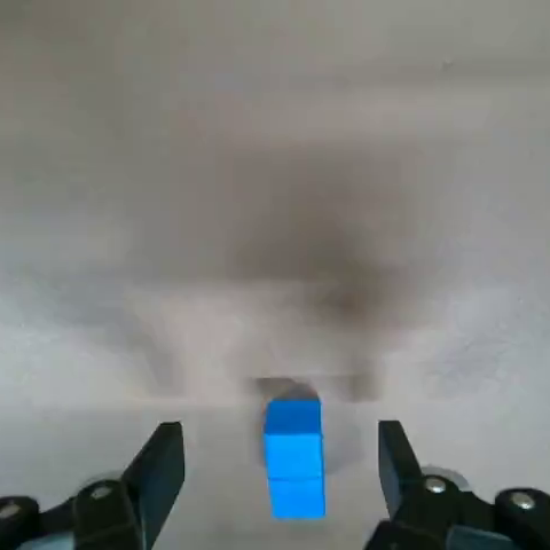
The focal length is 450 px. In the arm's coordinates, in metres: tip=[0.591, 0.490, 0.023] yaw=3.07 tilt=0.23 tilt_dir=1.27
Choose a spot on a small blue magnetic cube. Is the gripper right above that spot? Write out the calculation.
Small blue magnetic cube: pixel (291, 457)
Going straight down, the gripper lands at: (284, 432)
Gap right in the image: about 0.003 m
Gap up in the image: about -0.003 m
Image right, in the arm's axes = (cos(yaw), sin(yaw)) = (cos(3.07), sin(3.07)) = (-0.997, 0.072)
Image up, in the arm's axes = (-sin(yaw), cos(yaw)) = (-0.072, -0.997)
Move = gap right * image right + gap up * image up = 0.003 * (-0.997, 0.072) + (-0.003) * (-0.072, -0.997) = (-0.003, 0.003) m
Target = tip + move = (0.591, 0.490) + (-0.003, 0.003) = (0.588, 0.493) m
Distance to move = sqrt((-0.003)^2 + 0.003^2) = 0.004 m
Lined up (within 0.02 m)? 0.004 < 0.02, so yes
